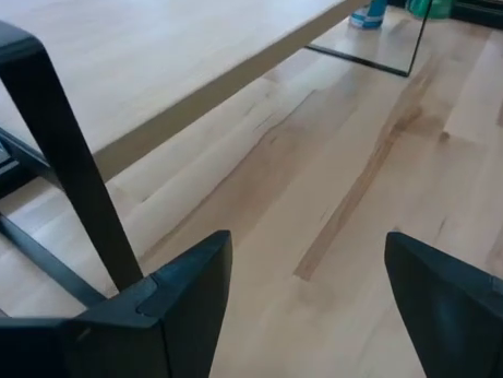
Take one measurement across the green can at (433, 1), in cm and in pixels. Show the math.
Physical span ≈ 6.2 cm
Edge pixels: (407, 1), (453, 1)
Apparent span = 453 − 407 = 46 px
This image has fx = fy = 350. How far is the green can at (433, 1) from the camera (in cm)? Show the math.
Distance = focal length × physical span ÷ apparent span = 350 × 6.2 ÷ 46 = 47.2 cm
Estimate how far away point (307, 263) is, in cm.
24.5
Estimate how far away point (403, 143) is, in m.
0.341
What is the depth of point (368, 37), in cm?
51.2
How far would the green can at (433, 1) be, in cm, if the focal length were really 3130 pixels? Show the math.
Distance = focal length × physical span ÷ apparent span = 3130 × 6.2 ÷ 46 = 421.9 cm
